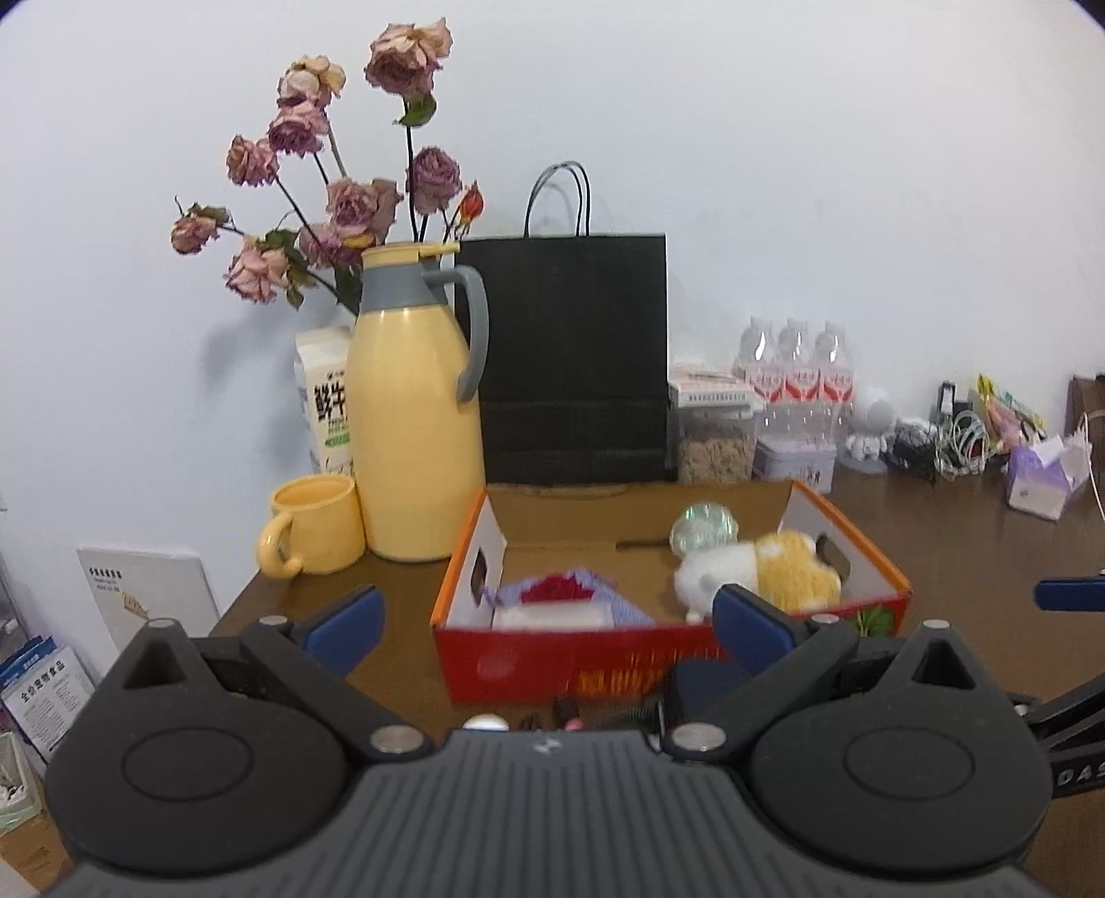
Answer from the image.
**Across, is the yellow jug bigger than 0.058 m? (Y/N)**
Y

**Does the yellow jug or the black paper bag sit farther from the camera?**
The black paper bag is farther.

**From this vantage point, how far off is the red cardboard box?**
Close to 0.301 m.

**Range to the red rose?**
It's 0.394 m away.

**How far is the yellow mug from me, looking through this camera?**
Estimated at 0.473 m.

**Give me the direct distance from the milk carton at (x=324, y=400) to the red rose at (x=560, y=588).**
Roughly 0.347 m in a straight line.

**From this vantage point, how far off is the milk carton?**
The camera is 0.544 m from the milk carton.

